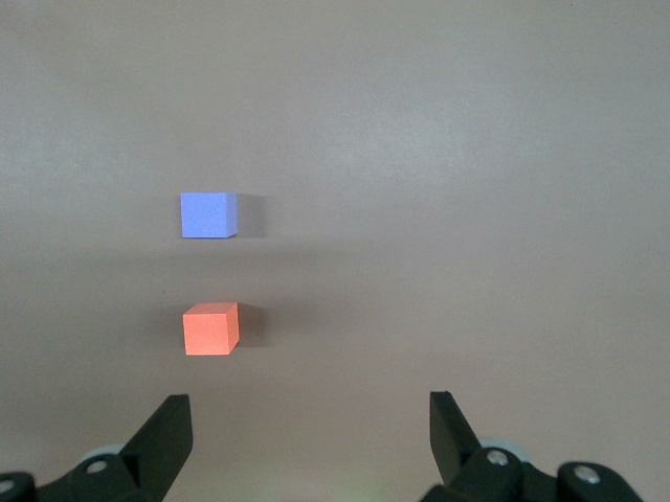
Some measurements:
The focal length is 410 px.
[request] Looking at this image, is the orange block at (210, 323) narrow enough for a gripper whose fingers open to 9 cm?
[reply] Yes.
[request] Vertically in the frame, which direction is the blue block at (207, 213) from the orange block at (210, 323): down or up?
[reply] Up.
[request] To sit in the horizontal centre of the image, should the blue block at (207, 213) move right or left?
[reply] Right.
